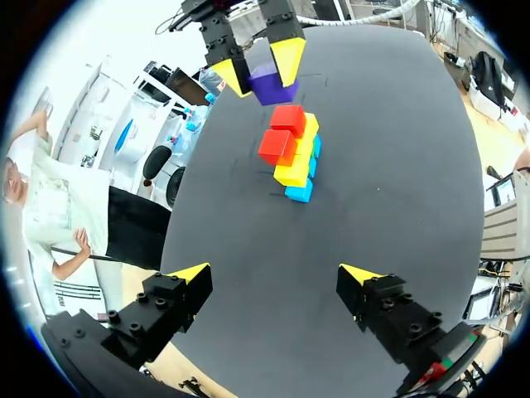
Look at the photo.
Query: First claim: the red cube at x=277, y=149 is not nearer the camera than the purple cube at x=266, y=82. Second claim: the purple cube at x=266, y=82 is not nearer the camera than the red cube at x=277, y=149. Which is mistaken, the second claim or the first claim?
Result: The second claim
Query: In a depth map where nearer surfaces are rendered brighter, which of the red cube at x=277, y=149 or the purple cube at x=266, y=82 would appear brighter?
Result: The purple cube
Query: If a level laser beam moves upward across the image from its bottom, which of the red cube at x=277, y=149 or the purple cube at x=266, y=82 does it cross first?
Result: The red cube
